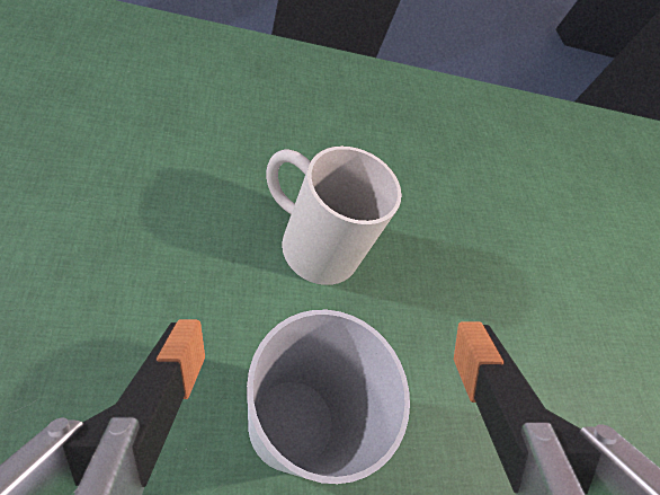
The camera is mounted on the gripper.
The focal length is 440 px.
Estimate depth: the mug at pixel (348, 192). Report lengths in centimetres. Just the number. 37.7
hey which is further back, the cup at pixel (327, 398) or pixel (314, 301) pixel (314, 301)
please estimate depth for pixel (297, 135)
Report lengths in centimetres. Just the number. 46.2
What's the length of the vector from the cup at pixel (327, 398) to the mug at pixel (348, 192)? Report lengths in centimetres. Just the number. 16.8
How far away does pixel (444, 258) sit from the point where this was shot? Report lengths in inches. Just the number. 17.0
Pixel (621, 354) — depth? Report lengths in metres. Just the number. 0.431
